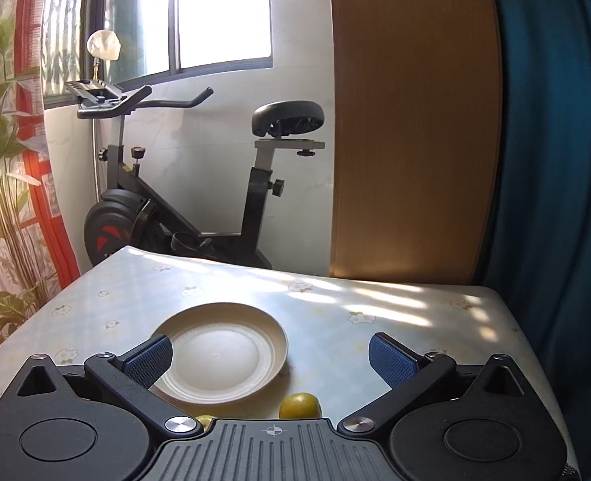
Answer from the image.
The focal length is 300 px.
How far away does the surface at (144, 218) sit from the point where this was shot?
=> 39.3 in
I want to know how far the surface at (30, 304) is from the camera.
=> 25.7 in
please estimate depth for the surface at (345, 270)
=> 24.7 in
